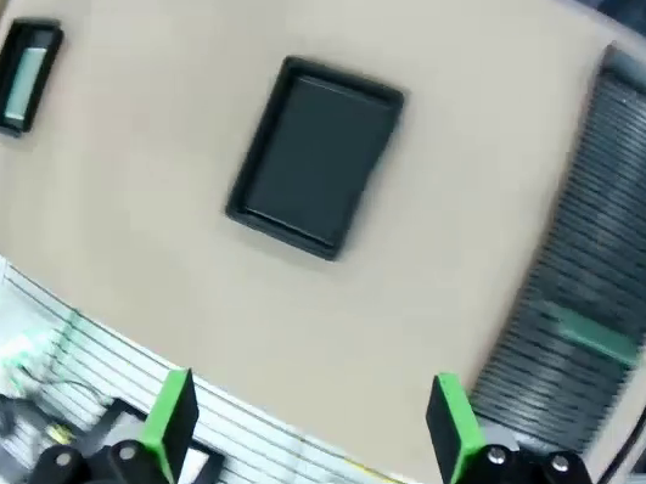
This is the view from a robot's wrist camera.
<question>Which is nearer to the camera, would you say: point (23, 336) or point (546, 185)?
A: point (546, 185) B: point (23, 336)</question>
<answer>A</answer>
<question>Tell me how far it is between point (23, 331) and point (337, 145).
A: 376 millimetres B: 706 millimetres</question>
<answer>B</answer>
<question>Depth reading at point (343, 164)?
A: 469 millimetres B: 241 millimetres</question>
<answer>A</answer>
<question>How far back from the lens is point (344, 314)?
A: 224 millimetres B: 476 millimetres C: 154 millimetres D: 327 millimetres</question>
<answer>B</answer>
